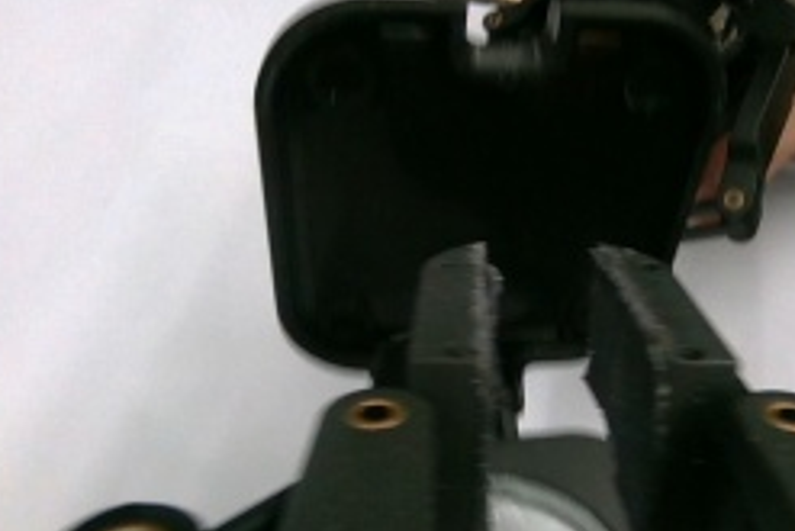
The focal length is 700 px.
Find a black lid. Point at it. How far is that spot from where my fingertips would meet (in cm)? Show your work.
Where the fingertips would meet: pixel (538, 307), depth ~ 11.4 cm
Black lid: pixel (523, 143), depth ~ 11.3 cm
Forward = object depth - fingertip depth = 11.3 - 11.4 = -0.1 cm
Right of the fingertips ~ -0.3 cm
Down from the fingertips ~ -2.6 cm
Total distance = sqrt(forward**2 + right**2 + down**2) = sqrt((-0.1)**2 + (-0.3)**2 + (-2.6)**2) = 2.6 cm
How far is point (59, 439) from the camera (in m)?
0.214
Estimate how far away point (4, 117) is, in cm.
29.2
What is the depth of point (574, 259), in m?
0.115
